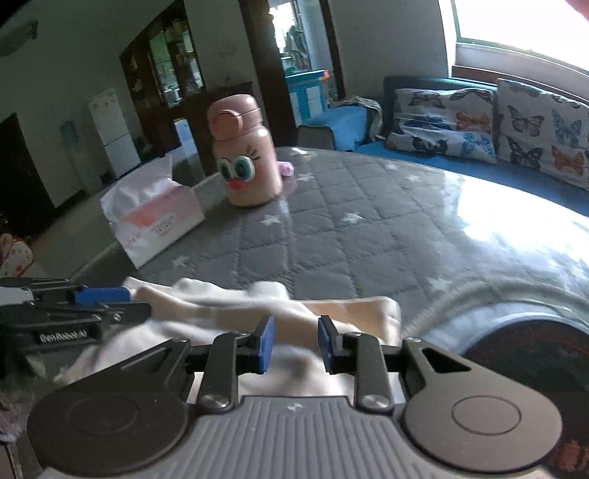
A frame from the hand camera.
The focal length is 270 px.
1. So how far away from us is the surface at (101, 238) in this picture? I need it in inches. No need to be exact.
93 inches
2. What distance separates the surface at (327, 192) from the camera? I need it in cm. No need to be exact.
37 centimeters
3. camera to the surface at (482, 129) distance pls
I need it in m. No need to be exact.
1.10 meters
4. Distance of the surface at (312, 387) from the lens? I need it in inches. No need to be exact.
5 inches
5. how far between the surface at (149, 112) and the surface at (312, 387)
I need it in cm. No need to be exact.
466 centimeters
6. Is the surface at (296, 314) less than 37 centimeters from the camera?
yes
